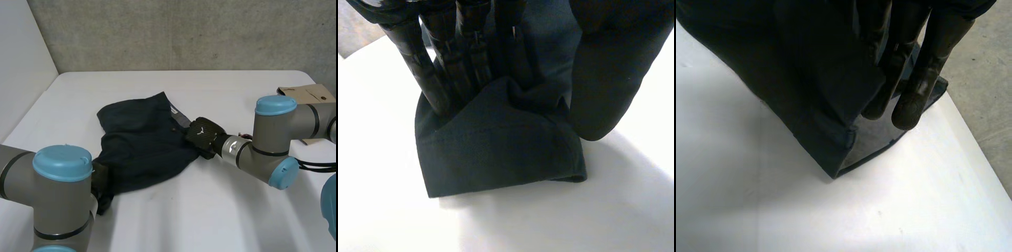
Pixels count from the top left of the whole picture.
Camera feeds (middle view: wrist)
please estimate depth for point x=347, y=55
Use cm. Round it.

66 cm

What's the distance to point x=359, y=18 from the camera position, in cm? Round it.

62 cm

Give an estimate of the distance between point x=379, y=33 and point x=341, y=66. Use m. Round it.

0.15 m

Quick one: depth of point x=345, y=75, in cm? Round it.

57 cm

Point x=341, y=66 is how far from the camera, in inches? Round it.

24 in

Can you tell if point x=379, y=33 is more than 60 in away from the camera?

No

